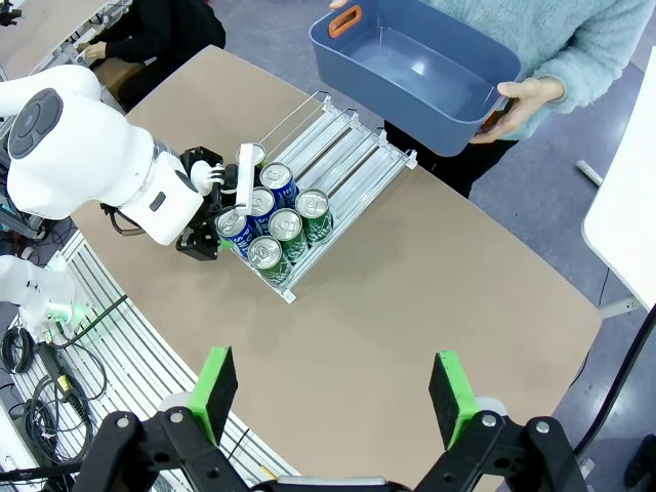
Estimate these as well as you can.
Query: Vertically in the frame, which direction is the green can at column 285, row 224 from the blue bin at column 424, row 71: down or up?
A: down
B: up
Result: A
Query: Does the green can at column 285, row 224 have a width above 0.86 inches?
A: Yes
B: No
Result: A
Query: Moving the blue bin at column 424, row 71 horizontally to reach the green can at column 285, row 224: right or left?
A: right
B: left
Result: B
